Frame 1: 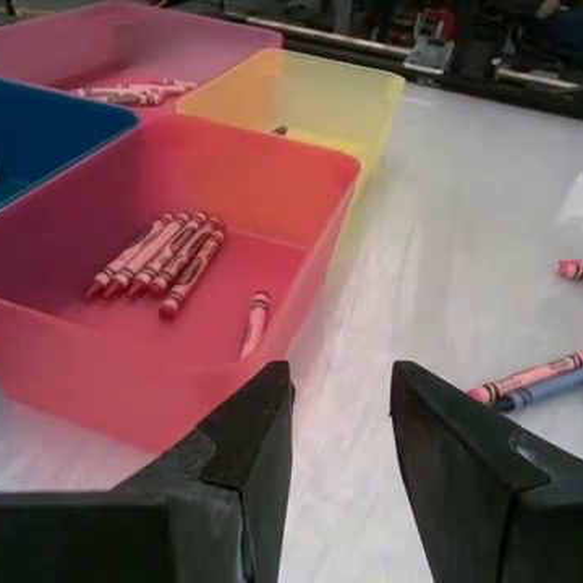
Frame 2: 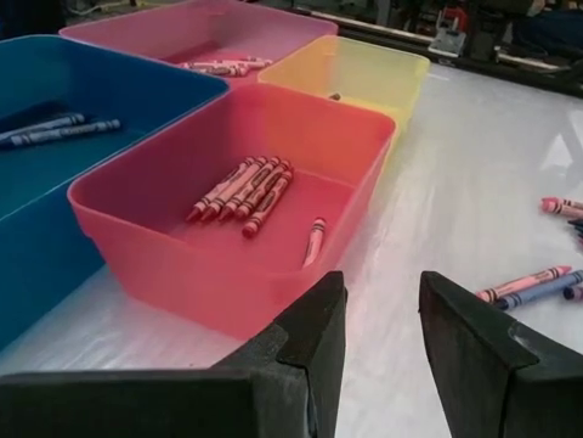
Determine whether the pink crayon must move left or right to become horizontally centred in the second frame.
left
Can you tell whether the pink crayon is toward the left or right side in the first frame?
right
